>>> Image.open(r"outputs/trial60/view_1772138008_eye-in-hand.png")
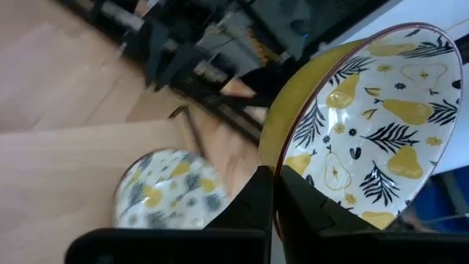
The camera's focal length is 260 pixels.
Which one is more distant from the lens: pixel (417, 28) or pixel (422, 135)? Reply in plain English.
Pixel (422, 135) is the farther one.
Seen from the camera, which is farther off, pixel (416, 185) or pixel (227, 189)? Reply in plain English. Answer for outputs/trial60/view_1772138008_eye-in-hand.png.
Pixel (227, 189) is the more distant one.
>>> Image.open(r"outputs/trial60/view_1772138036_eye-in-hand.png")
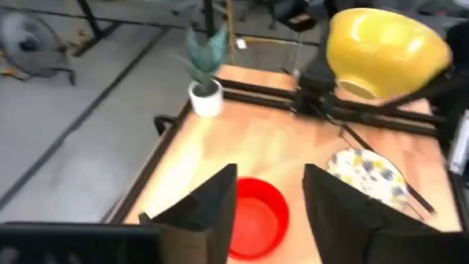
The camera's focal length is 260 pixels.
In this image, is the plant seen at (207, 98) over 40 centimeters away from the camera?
Yes.
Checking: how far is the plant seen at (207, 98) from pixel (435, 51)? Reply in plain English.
That's roughly 60.1 centimeters.
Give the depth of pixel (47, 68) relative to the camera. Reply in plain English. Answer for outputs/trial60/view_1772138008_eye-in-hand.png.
I'd say 38.5 centimeters.
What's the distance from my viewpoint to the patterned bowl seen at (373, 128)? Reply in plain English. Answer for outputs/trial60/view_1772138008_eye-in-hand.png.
Its depth is about 16.1 centimeters.
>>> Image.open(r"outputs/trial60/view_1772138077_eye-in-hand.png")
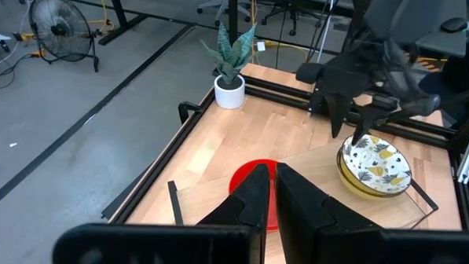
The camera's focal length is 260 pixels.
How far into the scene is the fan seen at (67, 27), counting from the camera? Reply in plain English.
Looks like 243.1 centimeters.
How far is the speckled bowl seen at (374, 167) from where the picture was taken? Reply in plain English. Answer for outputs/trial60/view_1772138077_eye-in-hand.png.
Close to 46.5 centimeters.
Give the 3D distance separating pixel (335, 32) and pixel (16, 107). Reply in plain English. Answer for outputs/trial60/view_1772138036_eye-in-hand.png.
roughly 268.3 centimeters
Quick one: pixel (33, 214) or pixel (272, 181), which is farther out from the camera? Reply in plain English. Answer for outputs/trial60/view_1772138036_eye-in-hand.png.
Pixel (33, 214) is further.
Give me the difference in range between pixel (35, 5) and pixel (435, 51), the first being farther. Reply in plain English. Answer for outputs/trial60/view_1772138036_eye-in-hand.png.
Around 345.5 centimeters, I think.
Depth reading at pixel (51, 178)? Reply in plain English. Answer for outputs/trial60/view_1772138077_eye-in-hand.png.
It's 161.4 centimeters away.
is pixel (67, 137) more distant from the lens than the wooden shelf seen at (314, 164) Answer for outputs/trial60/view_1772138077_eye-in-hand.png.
Yes.
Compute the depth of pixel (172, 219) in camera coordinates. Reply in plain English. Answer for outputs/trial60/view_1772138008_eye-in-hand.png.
I'd estimate 25.4 centimeters.
